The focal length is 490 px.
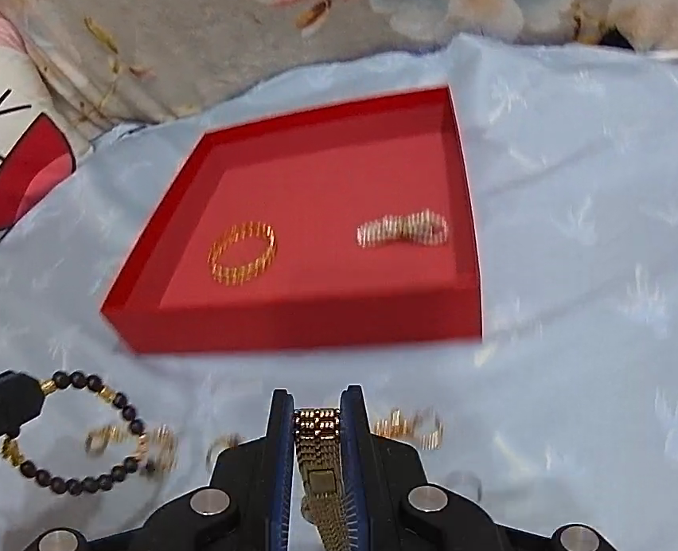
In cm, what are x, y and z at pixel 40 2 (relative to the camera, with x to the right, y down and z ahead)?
(-41.2, -38.6, 51.9)

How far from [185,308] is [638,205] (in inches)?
12.90

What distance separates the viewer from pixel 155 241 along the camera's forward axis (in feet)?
1.224

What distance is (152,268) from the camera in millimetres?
366

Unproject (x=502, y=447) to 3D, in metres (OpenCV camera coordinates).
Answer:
(0.081, 0.084, 0.223)

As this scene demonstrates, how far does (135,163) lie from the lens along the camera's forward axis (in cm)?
55.8

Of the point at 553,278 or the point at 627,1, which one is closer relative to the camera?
the point at 553,278

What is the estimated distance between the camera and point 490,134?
1.353ft

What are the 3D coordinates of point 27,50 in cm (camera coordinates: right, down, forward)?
(-50.1, -37.1, 62.5)

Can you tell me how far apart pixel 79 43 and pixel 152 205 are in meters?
0.318

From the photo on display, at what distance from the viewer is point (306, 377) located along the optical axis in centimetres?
28.6

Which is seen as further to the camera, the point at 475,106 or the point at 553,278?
the point at 475,106

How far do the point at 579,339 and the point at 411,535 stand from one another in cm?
22.3

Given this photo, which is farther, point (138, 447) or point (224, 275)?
point (224, 275)

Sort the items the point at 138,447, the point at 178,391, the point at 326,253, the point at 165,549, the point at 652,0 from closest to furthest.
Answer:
the point at 165,549
the point at 138,447
the point at 178,391
the point at 326,253
the point at 652,0

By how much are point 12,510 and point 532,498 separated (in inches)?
12.46

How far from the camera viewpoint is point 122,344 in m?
0.347

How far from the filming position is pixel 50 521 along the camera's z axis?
0.240 m

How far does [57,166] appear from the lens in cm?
59.5

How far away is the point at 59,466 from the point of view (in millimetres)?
271

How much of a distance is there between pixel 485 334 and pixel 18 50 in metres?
0.763

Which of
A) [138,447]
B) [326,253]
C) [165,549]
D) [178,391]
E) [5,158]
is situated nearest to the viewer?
[165,549]

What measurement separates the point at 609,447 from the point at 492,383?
0.238 ft
